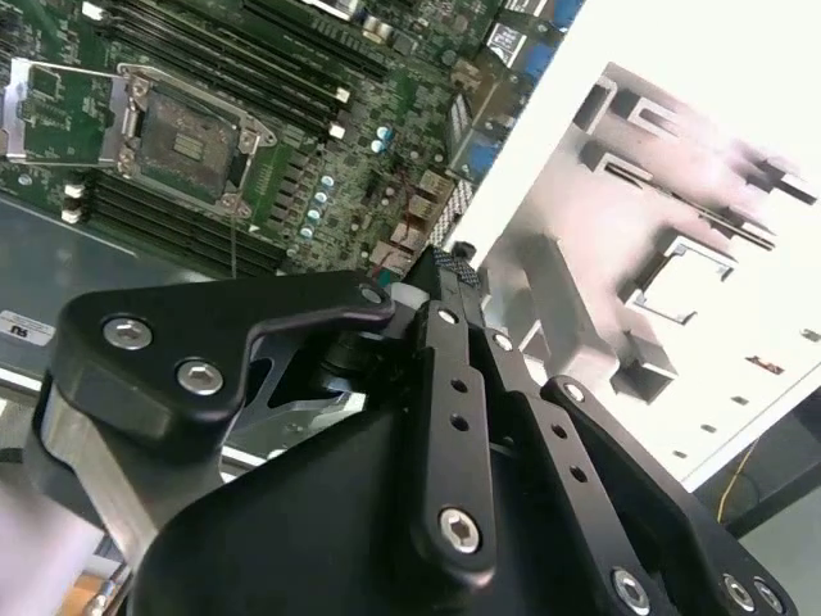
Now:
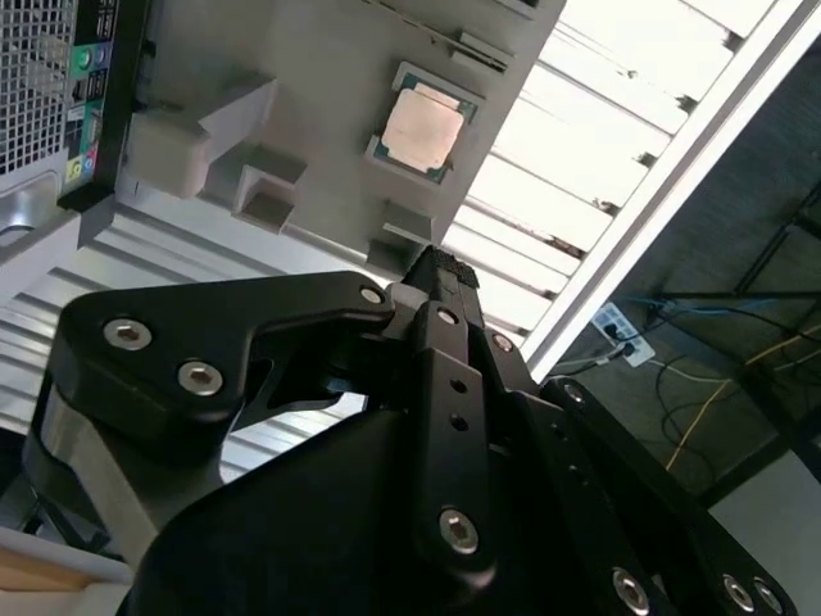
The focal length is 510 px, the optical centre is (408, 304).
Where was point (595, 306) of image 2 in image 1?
[784, 410]
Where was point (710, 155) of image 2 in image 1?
out of view
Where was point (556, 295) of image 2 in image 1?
[746, 401]
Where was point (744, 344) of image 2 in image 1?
hidden
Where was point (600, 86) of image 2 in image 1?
out of view
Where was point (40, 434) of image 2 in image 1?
on the gripper
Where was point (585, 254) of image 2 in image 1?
[782, 371]
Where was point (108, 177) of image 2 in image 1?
hidden
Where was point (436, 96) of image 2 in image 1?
[701, 262]
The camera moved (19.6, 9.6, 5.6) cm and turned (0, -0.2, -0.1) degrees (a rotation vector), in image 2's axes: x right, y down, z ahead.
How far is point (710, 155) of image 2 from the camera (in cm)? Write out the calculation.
In image 1: out of view, so can't triangulate
Depth by eye ≈ 33.6 cm
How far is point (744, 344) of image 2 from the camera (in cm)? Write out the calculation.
In image 1: hidden, so can't triangulate
Depth by eye ≈ 133.2 cm
